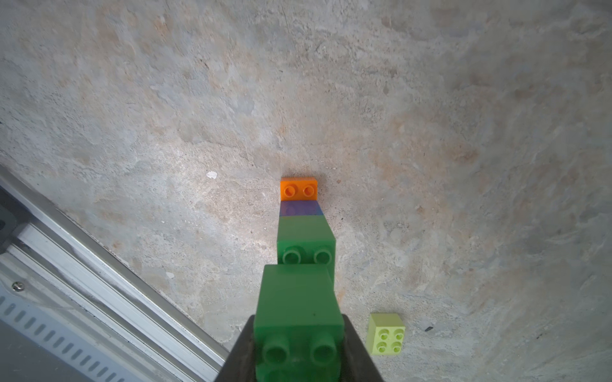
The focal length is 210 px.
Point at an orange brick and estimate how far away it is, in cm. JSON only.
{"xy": [298, 188], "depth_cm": 18.9}
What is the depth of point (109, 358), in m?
0.240
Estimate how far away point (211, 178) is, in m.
0.199
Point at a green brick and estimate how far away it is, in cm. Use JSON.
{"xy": [298, 327], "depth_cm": 7.2}
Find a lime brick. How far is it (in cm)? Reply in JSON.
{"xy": [385, 328], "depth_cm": 22.7}
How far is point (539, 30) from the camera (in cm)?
17.9
